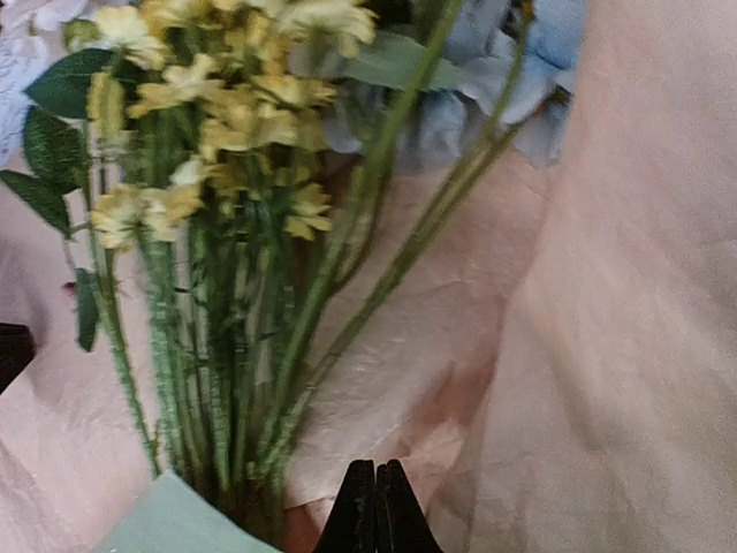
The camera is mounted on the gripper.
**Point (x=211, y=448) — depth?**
The depth is 10.8 cm.

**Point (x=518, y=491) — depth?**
The depth is 11.3 cm.

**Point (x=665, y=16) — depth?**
The depth is 10.1 cm.

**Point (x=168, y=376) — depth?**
The depth is 10.5 cm.

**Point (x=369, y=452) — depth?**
The depth is 12.5 cm.

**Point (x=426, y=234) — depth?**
The depth is 11.4 cm.

